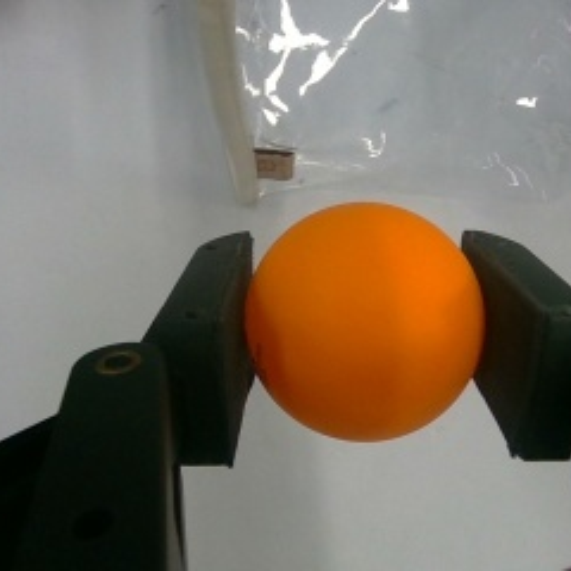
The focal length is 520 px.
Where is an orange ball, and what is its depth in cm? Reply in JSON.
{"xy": [365, 317], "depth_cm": 8.0}
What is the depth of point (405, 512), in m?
0.260
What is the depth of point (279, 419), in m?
0.266
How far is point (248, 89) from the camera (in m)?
0.292
